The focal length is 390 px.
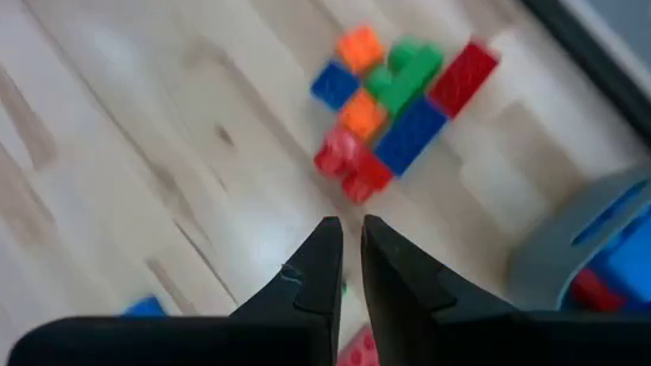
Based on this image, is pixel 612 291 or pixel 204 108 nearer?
pixel 612 291

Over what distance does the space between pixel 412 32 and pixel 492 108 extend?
0.317 ft

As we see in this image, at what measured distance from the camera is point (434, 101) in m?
0.32

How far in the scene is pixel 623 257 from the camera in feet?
0.86

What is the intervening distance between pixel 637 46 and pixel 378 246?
369 mm

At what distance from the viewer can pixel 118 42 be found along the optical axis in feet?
1.16

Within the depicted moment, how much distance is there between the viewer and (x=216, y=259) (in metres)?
0.34

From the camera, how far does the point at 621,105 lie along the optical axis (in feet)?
1.04

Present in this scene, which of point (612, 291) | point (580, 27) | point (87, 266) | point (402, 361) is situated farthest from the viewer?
point (87, 266)

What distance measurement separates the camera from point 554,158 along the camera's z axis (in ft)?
1.08

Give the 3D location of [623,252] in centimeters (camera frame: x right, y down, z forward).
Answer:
(20.2, 4.7, 26.2)

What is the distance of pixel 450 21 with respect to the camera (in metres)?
0.34

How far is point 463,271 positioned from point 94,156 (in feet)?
1.14

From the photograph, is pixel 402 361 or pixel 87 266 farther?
pixel 87 266

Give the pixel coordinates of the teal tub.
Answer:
(608, 245)

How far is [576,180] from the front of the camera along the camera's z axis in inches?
12.92

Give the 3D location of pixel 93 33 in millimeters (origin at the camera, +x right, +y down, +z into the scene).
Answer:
(-220, -141, 355)

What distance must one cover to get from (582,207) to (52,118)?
1.509ft
